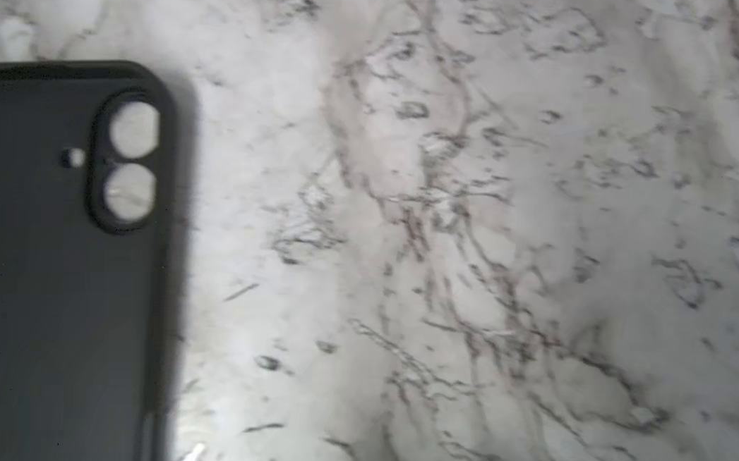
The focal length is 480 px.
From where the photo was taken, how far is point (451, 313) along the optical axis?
13.2 cm

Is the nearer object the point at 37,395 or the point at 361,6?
the point at 37,395

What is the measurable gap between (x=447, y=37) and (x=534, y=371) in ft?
0.314

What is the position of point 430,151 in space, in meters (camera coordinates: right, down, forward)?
(0.018, -0.022, 0.141)

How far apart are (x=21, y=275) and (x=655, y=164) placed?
18.4cm

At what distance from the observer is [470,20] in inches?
5.86

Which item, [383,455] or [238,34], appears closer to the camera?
[383,455]

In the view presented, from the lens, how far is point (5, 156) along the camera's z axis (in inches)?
5.34

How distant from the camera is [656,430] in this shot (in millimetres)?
127

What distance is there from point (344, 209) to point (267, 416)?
58 mm

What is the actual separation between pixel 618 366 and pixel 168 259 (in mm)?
127

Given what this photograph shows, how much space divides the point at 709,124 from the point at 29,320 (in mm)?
202

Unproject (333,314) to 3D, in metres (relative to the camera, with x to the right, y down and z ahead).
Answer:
(-0.010, 0.022, 0.131)

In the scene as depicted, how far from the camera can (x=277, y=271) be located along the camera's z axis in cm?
13.3

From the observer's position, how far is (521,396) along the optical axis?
12.8 cm

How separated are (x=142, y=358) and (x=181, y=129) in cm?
6.3

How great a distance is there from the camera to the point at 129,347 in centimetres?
12.5

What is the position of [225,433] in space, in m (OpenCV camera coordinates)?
(-0.039, 0.051, 0.125)

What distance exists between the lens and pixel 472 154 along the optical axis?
0.462ft

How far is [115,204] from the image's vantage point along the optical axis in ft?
0.446
